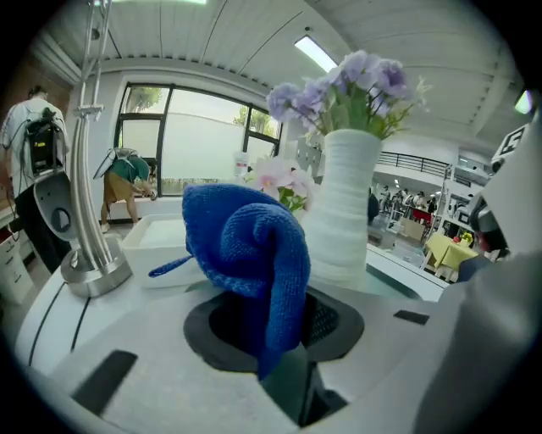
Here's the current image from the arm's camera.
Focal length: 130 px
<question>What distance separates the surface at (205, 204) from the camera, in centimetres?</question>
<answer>around 6.8 centimetres</answer>
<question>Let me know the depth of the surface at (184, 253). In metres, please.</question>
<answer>around 0.149 metres</answer>
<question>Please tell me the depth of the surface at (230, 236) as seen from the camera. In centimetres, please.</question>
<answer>around 6.2 centimetres</answer>
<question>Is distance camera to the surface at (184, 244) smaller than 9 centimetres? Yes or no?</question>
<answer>no</answer>
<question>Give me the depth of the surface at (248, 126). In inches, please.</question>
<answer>around 99.6 inches</answer>
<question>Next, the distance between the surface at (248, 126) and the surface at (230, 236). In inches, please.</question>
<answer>around 127.2 inches</answer>
